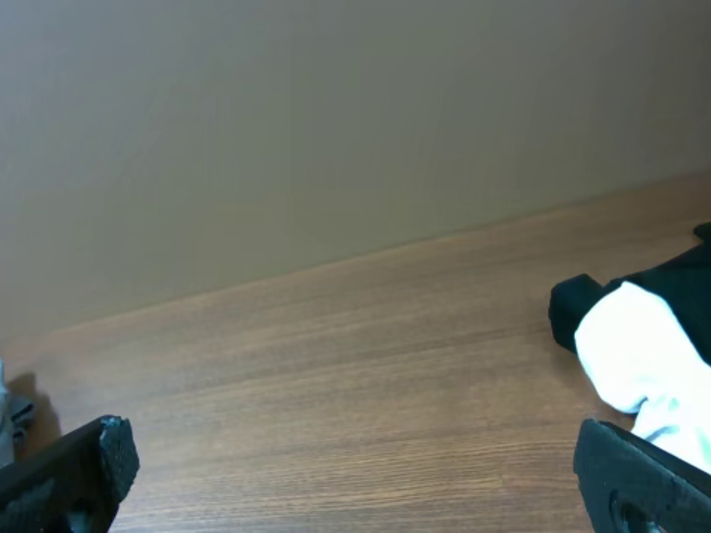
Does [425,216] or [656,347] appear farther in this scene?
[425,216]

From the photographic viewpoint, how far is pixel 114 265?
2.301ft

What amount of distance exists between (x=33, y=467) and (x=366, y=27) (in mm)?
524

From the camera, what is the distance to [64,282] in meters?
0.728

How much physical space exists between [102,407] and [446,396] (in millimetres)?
372

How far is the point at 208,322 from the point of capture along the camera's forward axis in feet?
2.016

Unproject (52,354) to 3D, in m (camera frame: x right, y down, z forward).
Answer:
(-0.434, 0.126, 0.684)

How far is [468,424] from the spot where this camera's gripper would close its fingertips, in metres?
0.264

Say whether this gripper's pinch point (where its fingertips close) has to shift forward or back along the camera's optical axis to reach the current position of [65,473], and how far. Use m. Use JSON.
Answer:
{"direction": "back", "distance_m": 0.021}

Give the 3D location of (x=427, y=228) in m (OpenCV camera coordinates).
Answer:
(0.092, -0.048, 0.618)

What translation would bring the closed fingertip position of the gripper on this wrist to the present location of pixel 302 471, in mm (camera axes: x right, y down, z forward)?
(-37, 113, 249)

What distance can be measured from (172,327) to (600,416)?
518 mm

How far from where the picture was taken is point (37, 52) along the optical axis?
55.5 cm

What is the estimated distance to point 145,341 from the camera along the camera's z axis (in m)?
0.625

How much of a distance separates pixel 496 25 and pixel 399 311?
12.29 inches

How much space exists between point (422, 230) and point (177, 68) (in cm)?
35.0

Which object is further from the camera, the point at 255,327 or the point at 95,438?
the point at 255,327

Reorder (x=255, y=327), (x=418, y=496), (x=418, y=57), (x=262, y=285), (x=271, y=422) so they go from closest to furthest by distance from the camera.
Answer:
(x=418, y=496), (x=271, y=422), (x=418, y=57), (x=255, y=327), (x=262, y=285)

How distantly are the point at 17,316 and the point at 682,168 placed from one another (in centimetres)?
97.1

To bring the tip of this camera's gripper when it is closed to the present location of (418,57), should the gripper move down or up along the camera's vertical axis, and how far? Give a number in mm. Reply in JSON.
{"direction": "up", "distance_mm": 261}

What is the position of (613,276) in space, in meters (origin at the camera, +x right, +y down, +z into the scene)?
(0.235, 0.009, 0.434)

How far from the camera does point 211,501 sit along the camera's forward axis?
346 millimetres

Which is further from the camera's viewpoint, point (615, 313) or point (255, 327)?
point (255, 327)

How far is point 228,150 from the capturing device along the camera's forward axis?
59.3 cm

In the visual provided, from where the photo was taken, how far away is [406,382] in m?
0.395

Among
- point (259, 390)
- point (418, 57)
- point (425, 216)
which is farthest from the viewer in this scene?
point (425, 216)

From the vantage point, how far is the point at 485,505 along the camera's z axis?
0.909 ft
